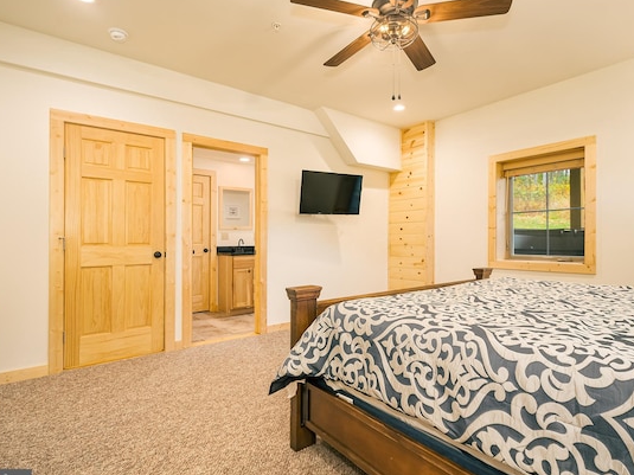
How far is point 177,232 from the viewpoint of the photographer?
3.34 meters

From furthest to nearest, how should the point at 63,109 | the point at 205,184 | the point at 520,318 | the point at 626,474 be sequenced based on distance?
the point at 205,184
the point at 63,109
the point at 520,318
the point at 626,474

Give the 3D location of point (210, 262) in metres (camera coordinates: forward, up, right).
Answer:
(5.34, -0.39, -1.67)

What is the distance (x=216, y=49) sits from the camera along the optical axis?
291 centimetres

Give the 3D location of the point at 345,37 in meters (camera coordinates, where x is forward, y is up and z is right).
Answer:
(2.69, 1.59, 0.23)

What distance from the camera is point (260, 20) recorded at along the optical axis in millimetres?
2517

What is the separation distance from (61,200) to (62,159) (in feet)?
1.12

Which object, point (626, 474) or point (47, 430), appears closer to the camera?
point (626, 474)

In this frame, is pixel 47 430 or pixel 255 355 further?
pixel 255 355

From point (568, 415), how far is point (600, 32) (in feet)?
10.0

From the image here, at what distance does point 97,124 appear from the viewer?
9.80 ft

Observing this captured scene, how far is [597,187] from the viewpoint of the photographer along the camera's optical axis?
122 inches

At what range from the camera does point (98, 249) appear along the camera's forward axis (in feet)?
9.83

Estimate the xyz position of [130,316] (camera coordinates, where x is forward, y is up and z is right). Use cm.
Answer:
(313, -73, -170)

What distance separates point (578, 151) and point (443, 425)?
11.6ft

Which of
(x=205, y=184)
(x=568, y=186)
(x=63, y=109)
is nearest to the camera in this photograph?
(x=63, y=109)

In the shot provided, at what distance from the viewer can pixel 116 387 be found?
2.49m

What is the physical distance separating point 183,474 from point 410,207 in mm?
3971

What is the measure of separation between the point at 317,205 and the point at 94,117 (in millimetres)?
2338

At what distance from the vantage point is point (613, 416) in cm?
75

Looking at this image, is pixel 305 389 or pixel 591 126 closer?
pixel 305 389

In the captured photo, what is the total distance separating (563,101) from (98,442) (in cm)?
465

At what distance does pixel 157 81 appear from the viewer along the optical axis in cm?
323
